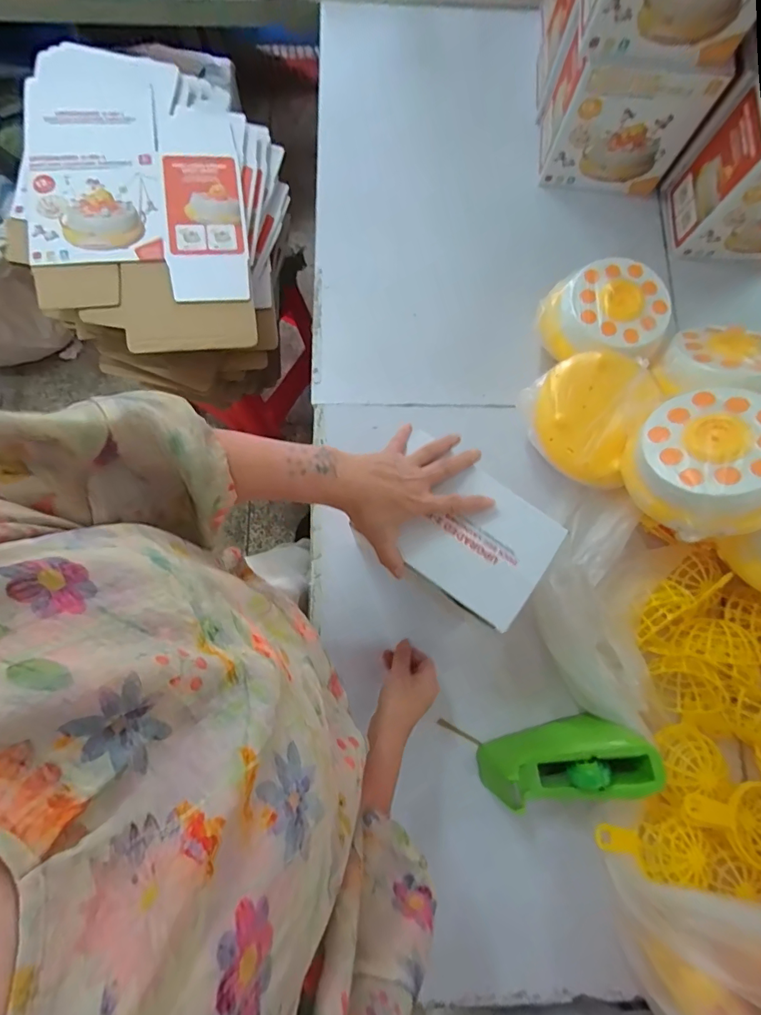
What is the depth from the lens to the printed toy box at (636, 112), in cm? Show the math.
Edges: (559, 70), (719, 98)
True span across the view ≈ 24.7 cm
Span in the image = √((719 - 559)² + (98 - 70)²) = 162 px
Focal length ≈ 460 px
Distance = focal length × true span / span in the image = 460 × 24.7 / 162 = 70.1 cm
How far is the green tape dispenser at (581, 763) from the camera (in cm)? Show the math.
Edges: (479, 772), (659, 752)
True span across the view ≈ 23.1 cm
Span in the image = √((659 - 479)² + (772 - 752)²) = 181 px
Distance = focal length × true span / span in the image = 460 × 23.1 / 181 = 58.7 cm
